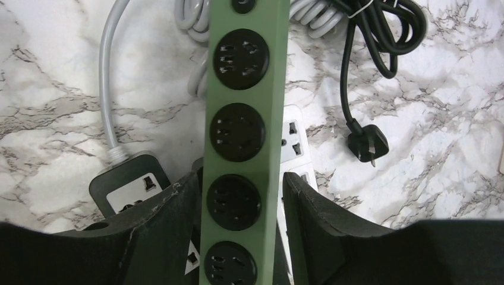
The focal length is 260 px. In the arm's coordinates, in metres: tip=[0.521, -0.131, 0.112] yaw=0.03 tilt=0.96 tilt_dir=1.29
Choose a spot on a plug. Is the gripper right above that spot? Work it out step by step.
Plug: at (368, 143)
Where the gripper would land: (242, 178)
Error right in the image ≈ 0.164 m
Error up in the image ≈ 0.022 m
Image right, in the arm's axes = (cos(yaw), sin(yaw)) = (cos(0.03), sin(0.03)) = (1.000, 0.030)
Image up, in the arm's axes = (-sin(yaw), cos(yaw)) = (-0.030, 1.000)
Move = error right × image right + error up × image up = 0.164 × (1.000, 0.030) + 0.022 × (-0.030, 1.000) = (0.163, 0.027) m
Goal = tip + move = (0.521, -0.131) + (0.163, 0.027) = (0.684, -0.104) m
Distance to move = √(0.163² + 0.027²) = 0.165 m
Lined up (within 0.02 m)? 0.165 ≥ 0.02, so no
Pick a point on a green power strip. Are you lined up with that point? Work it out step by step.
Green power strip: at (247, 57)
Where the gripper would land: (242, 178)
Error right in the image ≈ -0.005 m
Error up in the image ≈ 0.062 m
Image right, in the arm's axes = (cos(yaw), sin(yaw)) = (cos(0.03), sin(0.03)) = (1.000, 0.030)
Image up, in the arm's axes = (-sin(yaw), cos(yaw)) = (-0.030, 1.000)
Move = error right × image right + error up × image up = -0.005 × (1.000, 0.030) + 0.062 × (-0.030, 1.000) = (-0.007, 0.062) m
Goal = tip + move = (0.521, -0.131) + (-0.007, 0.062) = (0.514, -0.069) m
Distance to move = √((-0.007)² + 0.062²) = 0.062 m
Lined up (within 0.02 m)? 0.062 ≥ 0.02, so no
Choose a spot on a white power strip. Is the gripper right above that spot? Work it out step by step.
White power strip: at (295, 154)
Where the gripper would land: (242, 178)
Error right in the image ≈ 0.072 m
Error up in the image ≈ 0.012 m
Image right, in the arm's axes = (cos(yaw), sin(yaw)) = (cos(0.03), sin(0.03)) = (1.000, 0.030)
Image up, in the arm's axes = (-sin(yaw), cos(yaw)) = (-0.030, 1.000)
Move = error right × image right + error up × image up = 0.072 × (1.000, 0.030) + 0.012 × (-0.030, 1.000) = (0.072, 0.014) m
Goal = tip + move = (0.521, -0.131) + (0.072, 0.014) = (0.593, -0.117) m
Distance to move = √(0.072² + 0.014²) = 0.073 m
Lined up (within 0.02 m)? 0.073 ≥ 0.02, so no
